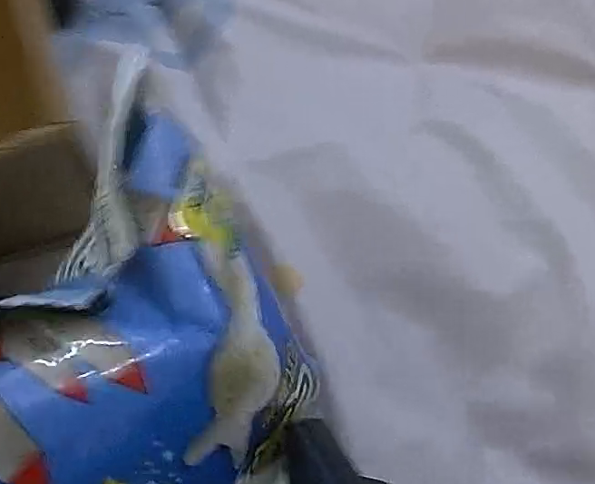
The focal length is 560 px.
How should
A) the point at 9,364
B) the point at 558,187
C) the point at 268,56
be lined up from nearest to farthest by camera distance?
1. the point at 9,364
2. the point at 558,187
3. the point at 268,56

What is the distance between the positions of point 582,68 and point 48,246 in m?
0.225

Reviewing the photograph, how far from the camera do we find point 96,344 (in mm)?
77

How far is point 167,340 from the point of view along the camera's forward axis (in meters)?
0.083

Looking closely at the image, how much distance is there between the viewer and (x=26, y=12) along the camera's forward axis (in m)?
0.104

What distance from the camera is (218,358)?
8.9 cm

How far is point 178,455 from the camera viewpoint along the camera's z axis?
82mm

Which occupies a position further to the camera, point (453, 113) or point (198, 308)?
point (453, 113)

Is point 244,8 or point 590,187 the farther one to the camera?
point 244,8

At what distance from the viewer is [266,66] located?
0.697 feet

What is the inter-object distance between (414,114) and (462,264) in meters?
0.062

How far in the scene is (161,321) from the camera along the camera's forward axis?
86mm

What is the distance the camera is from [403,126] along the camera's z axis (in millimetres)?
204

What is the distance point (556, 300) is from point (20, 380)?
165mm

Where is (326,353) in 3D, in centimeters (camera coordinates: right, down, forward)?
(0.9, 3.2, 16.3)

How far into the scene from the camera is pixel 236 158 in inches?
7.47

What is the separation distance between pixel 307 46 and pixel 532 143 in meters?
0.097

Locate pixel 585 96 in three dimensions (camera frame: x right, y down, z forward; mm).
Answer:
(128, -61, 212)

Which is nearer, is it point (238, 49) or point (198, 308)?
point (198, 308)

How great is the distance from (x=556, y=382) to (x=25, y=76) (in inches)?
8.66

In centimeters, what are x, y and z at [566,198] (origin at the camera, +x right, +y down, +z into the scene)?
(10.2, -1.7, 19.1)

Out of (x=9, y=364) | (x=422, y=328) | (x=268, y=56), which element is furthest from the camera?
(x=268, y=56)

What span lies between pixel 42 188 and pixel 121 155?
0.028 m
